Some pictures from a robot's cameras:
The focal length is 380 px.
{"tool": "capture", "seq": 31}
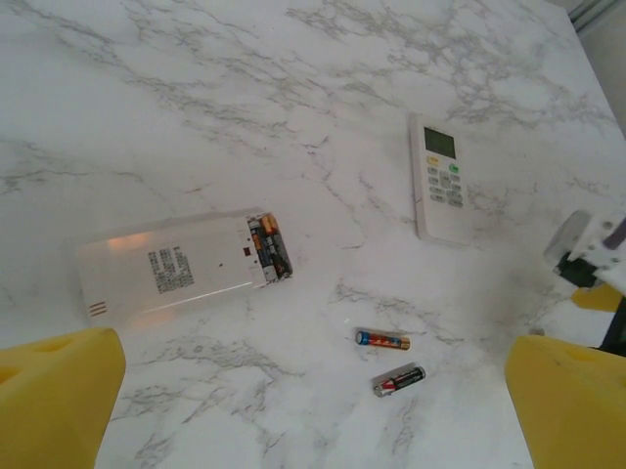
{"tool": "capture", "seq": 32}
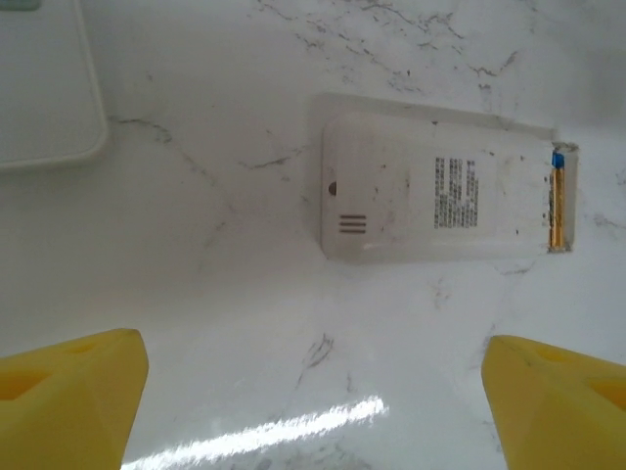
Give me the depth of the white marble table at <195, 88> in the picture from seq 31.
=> 29.7 cm
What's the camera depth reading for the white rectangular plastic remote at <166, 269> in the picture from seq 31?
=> 22.6 cm
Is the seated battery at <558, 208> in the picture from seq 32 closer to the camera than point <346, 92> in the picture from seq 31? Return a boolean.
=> True
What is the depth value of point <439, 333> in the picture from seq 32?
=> 16.4 cm
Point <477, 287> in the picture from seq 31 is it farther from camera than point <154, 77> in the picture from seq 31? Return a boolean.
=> True
